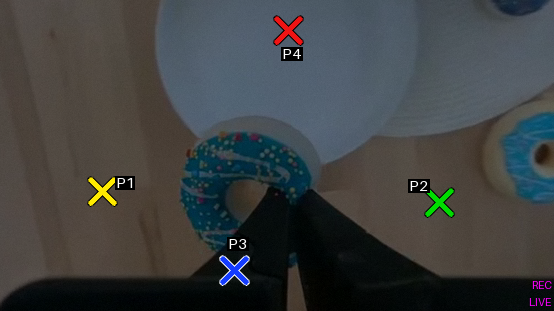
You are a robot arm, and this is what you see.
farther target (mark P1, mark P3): Mark P1
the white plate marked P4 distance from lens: 284 mm
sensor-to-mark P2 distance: 320 mm
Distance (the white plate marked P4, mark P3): 255 mm
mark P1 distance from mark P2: 303 mm
